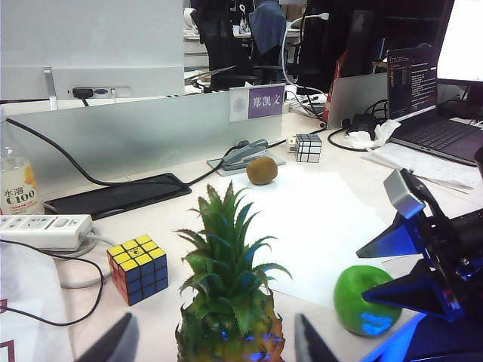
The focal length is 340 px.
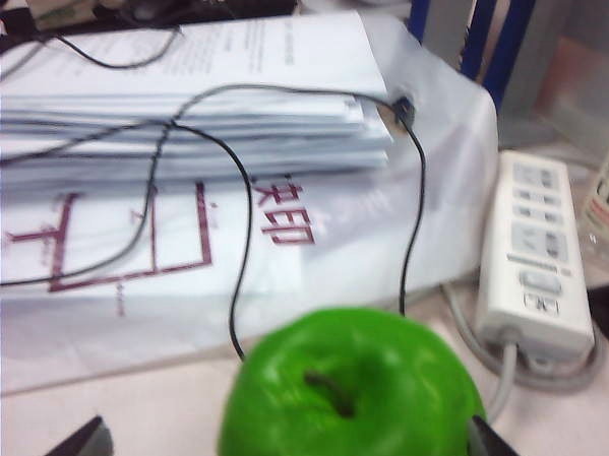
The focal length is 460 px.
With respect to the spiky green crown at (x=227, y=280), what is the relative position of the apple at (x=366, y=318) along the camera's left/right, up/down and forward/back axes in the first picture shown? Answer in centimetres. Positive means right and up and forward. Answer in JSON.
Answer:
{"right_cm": 15.3, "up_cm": -7.7, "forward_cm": 11.7}
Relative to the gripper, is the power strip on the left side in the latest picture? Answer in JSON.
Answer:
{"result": false}
